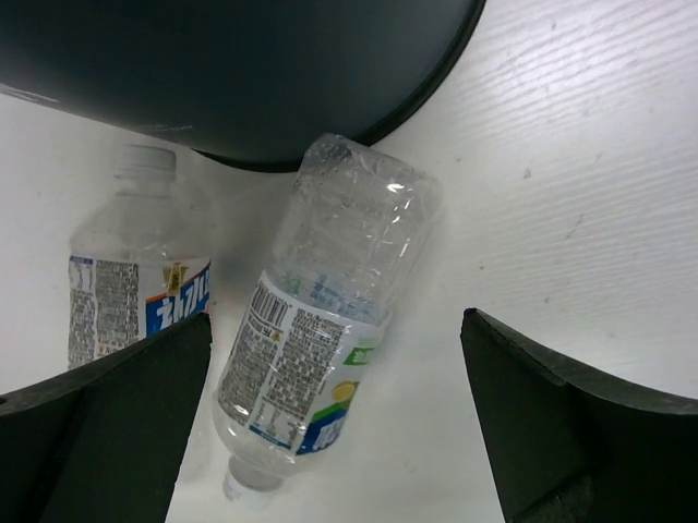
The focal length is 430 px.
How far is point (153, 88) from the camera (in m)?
0.124
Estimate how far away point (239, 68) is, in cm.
12.7
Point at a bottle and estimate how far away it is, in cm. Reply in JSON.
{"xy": [362, 209], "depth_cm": 17.5}
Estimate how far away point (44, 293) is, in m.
0.316
